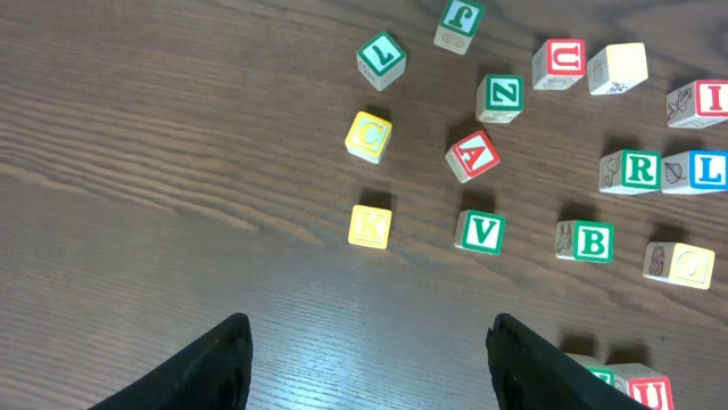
[request] Before grasping the small wooden cube seen at (618, 64), what lateral and vertical alignment move is needed?
[reply] right by 19.9 cm; up by 4.5 cm
[request] Guess how far the yellow cube seen at (367, 229) is from the lens.
[reply] 28.7 cm
[request] L/R offset to the red-lettered cube seen at (471, 157) from the tips?
[reply] right by 8.2 cm
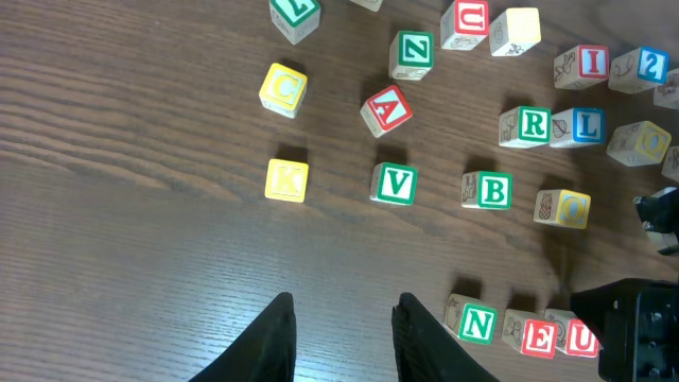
[request] Before grasping the yellow cube seen at (283, 88), what lateral and vertical alignment move is needed?
[reply] left by 4.5 cm; up by 2.6 cm
[request] Guess how far the small wooden cube seen at (640, 67) is from the lens.
[reply] 30.6 cm
[request] L/R offset to the red-lettered cube seen at (385, 110) from the tips?
[reply] right by 3.5 cm
